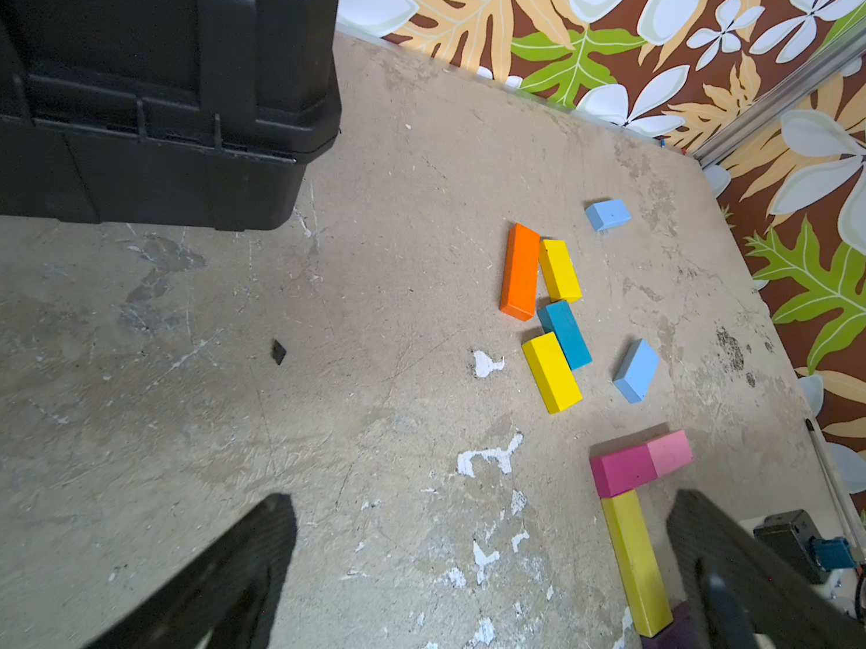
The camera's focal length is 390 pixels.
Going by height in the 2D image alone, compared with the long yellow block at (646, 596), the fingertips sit higher.
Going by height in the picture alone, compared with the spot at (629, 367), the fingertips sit lower.
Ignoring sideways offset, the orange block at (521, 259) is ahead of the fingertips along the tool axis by 11.0 inches.
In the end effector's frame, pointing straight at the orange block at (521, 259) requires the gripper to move down.
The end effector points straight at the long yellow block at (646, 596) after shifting 4.7 inches right and 9.4 inches down.
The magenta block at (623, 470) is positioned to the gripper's right.
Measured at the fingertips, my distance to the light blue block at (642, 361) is 13.4 inches.
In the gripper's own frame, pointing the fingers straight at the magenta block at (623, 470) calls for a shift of 4.4 inches right and 7.3 inches down.
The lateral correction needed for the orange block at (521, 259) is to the right.
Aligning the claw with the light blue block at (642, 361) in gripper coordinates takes 6.1 inches right and 5.9 inches down.
